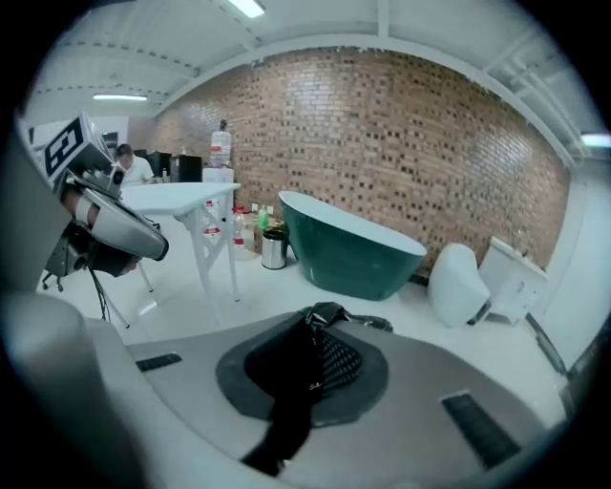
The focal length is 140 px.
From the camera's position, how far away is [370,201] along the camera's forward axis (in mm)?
1316

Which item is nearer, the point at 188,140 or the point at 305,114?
the point at 305,114

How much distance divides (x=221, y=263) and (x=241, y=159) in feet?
4.392

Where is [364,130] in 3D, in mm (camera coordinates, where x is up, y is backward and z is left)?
(1057, -1091, -535)

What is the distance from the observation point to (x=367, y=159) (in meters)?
1.190

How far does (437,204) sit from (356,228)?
860 mm

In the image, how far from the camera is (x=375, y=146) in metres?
1.115

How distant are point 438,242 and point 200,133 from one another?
11.717ft

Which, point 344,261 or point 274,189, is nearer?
point 344,261

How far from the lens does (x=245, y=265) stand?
4.196ft

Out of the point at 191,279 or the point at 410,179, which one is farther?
the point at 410,179

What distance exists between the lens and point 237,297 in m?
0.888

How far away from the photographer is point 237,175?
1.720 metres

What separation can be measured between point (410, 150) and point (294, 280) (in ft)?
5.205

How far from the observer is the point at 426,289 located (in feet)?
4.325

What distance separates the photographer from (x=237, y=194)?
182.9 centimetres

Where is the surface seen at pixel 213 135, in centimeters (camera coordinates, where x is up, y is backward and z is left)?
(130.2, -130.7, 112.5)

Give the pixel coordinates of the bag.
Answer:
[285, 402]
